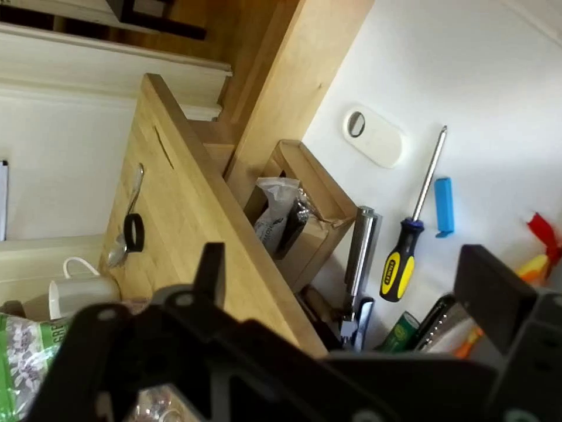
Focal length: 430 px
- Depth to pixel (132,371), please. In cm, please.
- Around 10.9 centimetres.
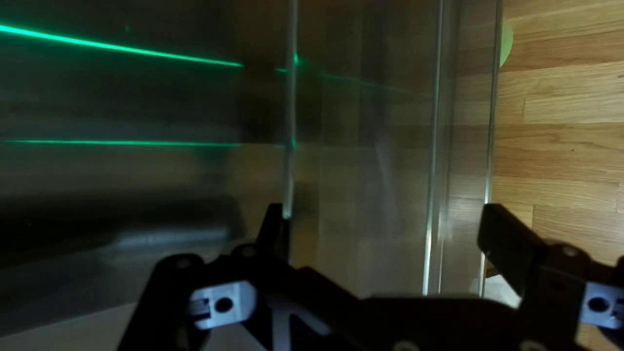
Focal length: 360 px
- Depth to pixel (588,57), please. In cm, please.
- Around 71.4 centimetres.
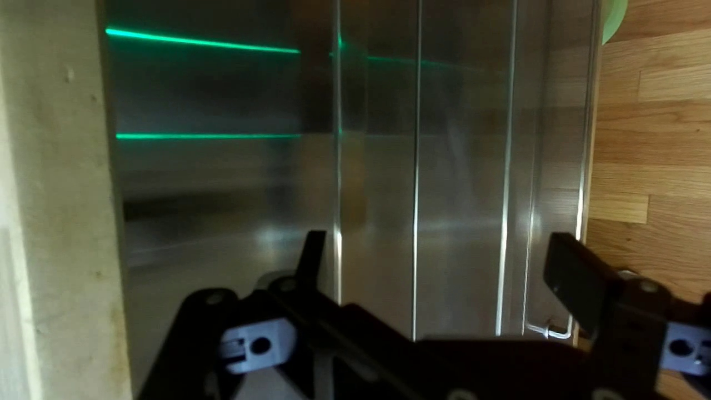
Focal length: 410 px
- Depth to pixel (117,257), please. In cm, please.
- Around 12.5 centimetres.
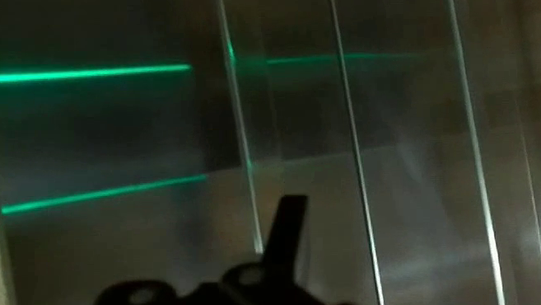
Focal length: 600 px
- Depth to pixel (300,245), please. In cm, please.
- Around 13.1 centimetres.
